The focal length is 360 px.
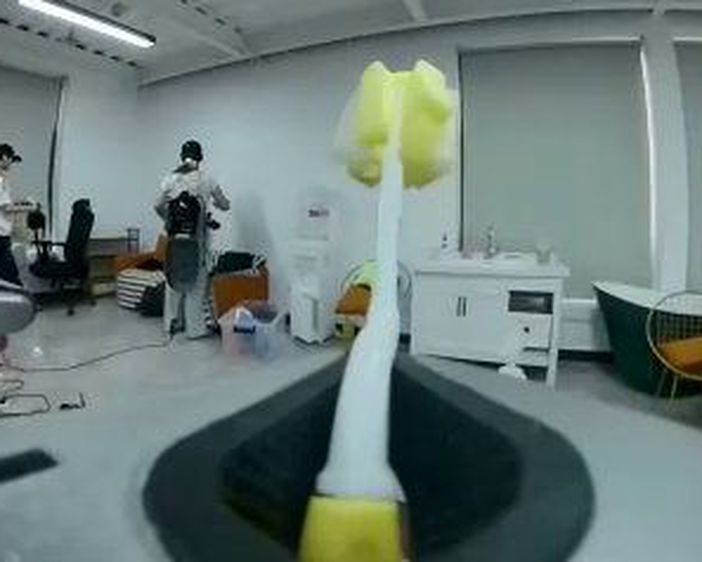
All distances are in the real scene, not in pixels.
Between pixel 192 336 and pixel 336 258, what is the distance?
1430 millimetres

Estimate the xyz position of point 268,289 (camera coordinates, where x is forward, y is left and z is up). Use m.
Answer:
(3.552, 0.811, -0.094)

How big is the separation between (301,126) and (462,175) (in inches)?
61.48

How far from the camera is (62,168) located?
11.234 ft

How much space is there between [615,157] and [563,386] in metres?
1.750

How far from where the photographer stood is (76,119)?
3380 mm

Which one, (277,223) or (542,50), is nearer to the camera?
(542,50)

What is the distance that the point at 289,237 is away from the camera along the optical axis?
3363 millimetres

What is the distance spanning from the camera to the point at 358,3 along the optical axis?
2.315 m

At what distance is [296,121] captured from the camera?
10.186 feet

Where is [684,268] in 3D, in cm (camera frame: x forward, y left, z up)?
(205.7, -244.8, -5.9)

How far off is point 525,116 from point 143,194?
14.720 ft

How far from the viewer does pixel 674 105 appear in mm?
1816

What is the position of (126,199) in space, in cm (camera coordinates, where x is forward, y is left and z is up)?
(418.9, 293.0, 91.6)

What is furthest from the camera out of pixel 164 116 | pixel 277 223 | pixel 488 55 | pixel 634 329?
pixel 164 116

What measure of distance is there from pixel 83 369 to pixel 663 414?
3.695 meters

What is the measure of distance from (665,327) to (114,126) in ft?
18.542

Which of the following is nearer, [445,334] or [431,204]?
[445,334]

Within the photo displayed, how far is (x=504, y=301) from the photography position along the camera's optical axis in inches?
87.74

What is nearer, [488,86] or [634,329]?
[634,329]

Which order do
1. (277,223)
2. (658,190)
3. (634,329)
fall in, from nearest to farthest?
1. (634,329)
2. (658,190)
3. (277,223)

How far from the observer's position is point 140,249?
171.41 inches

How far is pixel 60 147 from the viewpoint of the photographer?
3312mm
